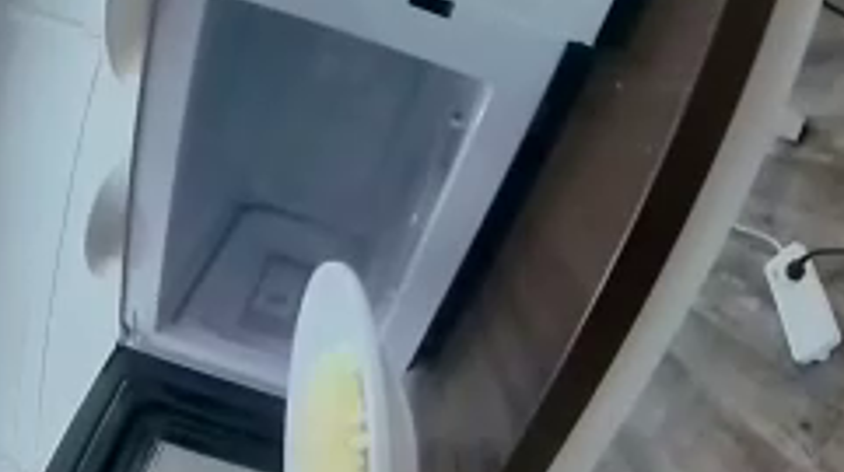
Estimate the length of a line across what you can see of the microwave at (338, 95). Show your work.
Real size ≈ 25.2 cm
Opposite edges: (108, 15), (518, 159)
Size in the image = sqrt((518 - 108)^2 + (159 - 15)^2) = 435 px
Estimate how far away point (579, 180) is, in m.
0.261
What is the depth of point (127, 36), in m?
0.277
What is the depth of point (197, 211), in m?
0.430
